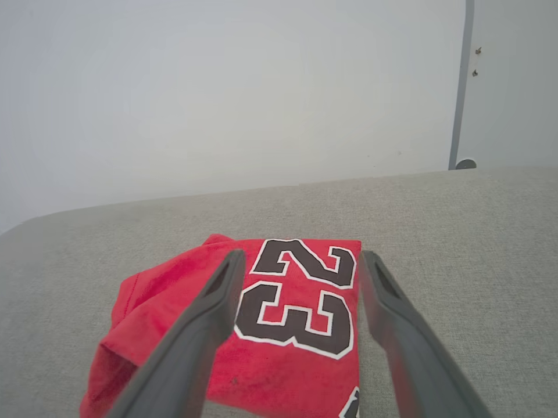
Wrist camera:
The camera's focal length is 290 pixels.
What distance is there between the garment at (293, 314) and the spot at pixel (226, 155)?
~21 in
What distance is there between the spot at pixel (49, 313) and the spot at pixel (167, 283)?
~7 in
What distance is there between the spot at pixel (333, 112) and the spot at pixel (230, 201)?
~11 in
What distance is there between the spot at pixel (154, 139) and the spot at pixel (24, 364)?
~20 in
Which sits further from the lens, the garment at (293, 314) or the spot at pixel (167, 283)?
the spot at pixel (167, 283)
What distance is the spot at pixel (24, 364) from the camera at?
~11 in
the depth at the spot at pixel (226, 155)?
~27 in
